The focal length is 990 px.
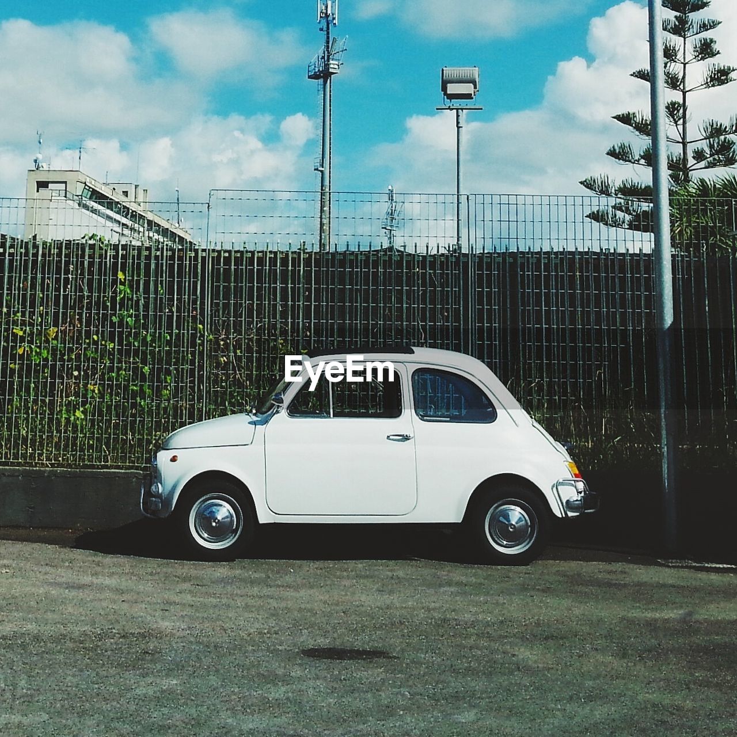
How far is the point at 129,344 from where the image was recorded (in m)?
11.1

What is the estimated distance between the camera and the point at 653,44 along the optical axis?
10.1m

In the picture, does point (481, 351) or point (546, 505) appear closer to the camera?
point (546, 505)

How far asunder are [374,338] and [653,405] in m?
3.15

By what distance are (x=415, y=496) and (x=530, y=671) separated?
3374 mm

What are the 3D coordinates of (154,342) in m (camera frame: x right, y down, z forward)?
(-2.41, -0.29, 11.12)

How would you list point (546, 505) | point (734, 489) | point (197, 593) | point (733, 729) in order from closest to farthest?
point (733, 729), point (197, 593), point (546, 505), point (734, 489)

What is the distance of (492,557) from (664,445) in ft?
8.71

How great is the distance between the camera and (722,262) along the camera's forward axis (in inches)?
426

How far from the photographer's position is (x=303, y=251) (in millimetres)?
11172

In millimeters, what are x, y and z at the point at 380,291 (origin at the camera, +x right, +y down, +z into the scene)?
(132, -863, 11102)

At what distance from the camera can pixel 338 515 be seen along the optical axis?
8414 millimetres

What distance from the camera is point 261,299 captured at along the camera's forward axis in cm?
1118

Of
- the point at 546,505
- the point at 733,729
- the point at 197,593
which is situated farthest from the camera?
the point at 546,505

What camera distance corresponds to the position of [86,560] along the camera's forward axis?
8516 mm

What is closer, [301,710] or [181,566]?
[301,710]

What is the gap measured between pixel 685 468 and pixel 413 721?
6.94m

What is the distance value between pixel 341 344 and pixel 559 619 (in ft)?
17.3

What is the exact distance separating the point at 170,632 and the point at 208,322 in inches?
225

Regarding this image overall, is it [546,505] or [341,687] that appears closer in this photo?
[341,687]

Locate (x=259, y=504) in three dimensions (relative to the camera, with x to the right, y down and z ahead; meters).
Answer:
(-0.93, 1.15, 8.39)

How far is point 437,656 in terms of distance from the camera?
5.38 meters

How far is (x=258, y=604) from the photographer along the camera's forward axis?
6.77m
